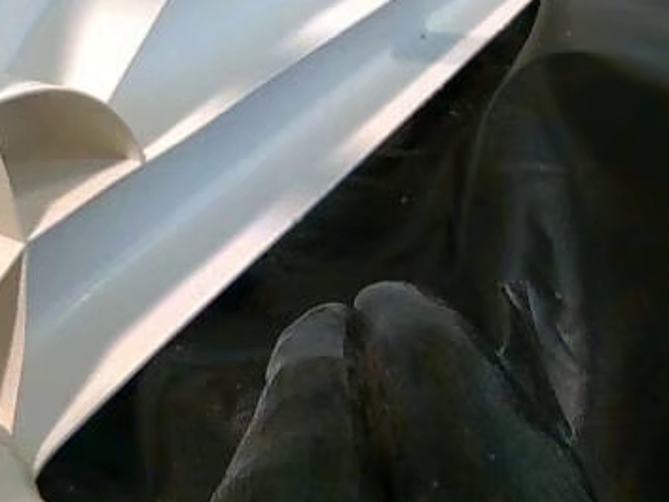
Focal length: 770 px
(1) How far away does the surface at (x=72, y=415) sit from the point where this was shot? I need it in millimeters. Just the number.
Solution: 186
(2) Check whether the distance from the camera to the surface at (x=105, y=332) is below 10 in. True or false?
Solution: true
